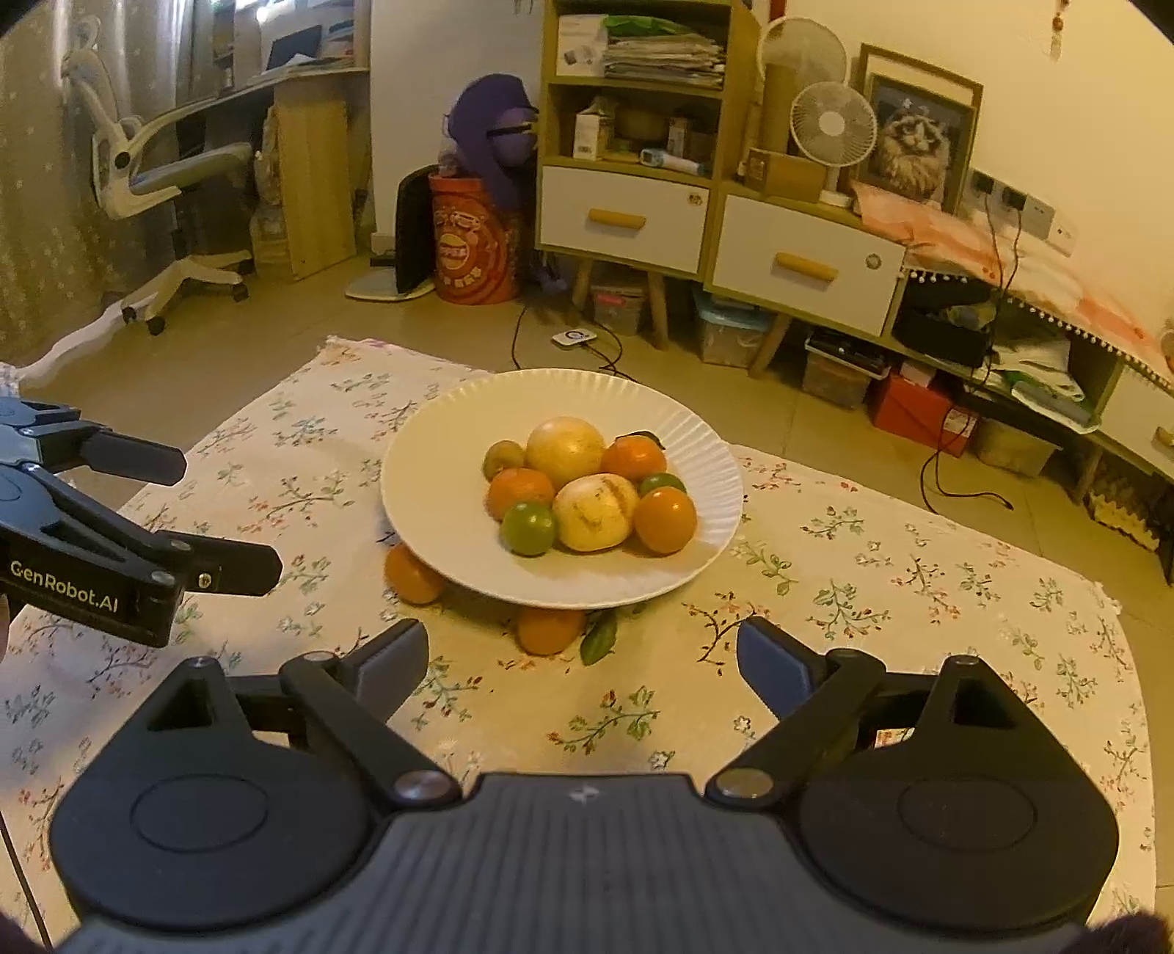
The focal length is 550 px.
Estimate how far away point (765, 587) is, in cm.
30.1
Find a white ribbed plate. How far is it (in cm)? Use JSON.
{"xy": [433, 470], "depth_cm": 32.1}
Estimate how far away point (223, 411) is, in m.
0.983
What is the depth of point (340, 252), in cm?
162.3
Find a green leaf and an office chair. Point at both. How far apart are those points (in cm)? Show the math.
Green leaf: pixel (599, 638), depth ~ 27.1 cm
Office chair: pixel (196, 169), depth ~ 108.2 cm
Difference across the image ~ 155.3 cm
Depth difference = 108.2 - 27.1 = 81.1 cm
Total distance = sqrt(difference across the image**2 + depth difference**2) = sqrt(155.3**2 + 81.1**2) = 175.2 cm
